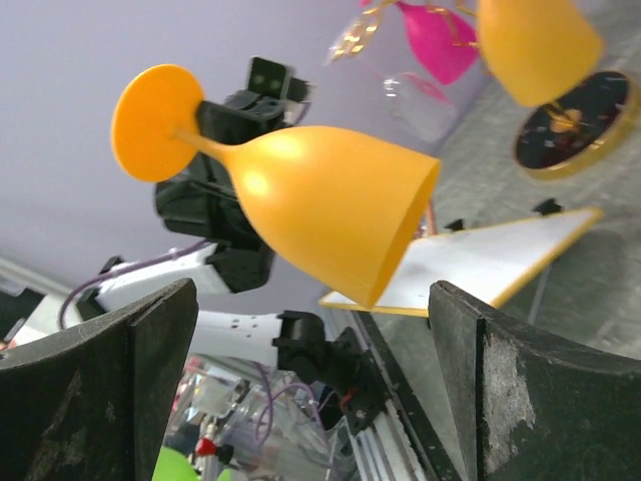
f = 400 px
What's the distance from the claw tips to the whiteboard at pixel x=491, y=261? 29.4 centimeters from the fingertips.
